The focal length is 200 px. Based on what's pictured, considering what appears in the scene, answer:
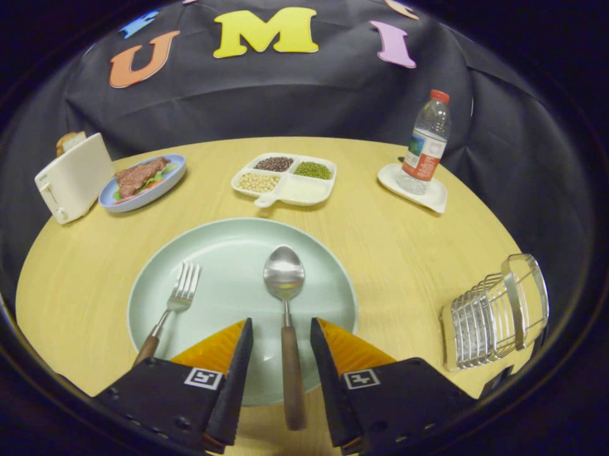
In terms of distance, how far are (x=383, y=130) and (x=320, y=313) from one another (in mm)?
807

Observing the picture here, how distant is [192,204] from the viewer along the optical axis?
0.285 metres

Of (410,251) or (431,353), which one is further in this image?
(410,251)

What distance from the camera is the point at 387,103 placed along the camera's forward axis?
1.939ft

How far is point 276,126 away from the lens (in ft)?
2.054

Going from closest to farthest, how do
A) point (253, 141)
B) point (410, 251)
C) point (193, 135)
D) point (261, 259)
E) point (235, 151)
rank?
1. point (261, 259)
2. point (410, 251)
3. point (235, 151)
4. point (253, 141)
5. point (193, 135)

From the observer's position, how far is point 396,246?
24.2cm

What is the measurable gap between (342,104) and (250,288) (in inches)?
28.79

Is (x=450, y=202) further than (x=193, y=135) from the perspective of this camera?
No

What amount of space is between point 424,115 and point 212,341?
1.354ft

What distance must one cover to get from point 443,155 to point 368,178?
2.229ft

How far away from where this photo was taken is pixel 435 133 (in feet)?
0.798

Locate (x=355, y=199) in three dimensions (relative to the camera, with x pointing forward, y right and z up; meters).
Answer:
(0.314, 0.081, 0.051)

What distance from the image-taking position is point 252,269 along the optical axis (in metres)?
0.196

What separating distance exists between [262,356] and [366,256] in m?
0.165

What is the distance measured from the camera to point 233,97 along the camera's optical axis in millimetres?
514

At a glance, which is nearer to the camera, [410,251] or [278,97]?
[410,251]

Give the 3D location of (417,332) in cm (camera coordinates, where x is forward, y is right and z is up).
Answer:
(15.1, 11.4, -11.5)

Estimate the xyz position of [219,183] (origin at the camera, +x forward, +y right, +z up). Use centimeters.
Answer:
(33.5, -15.0, 9.3)

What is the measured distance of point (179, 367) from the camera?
57mm

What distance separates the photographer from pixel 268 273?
186 mm

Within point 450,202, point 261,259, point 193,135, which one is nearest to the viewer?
point 261,259

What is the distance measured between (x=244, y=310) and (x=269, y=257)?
0.218 ft
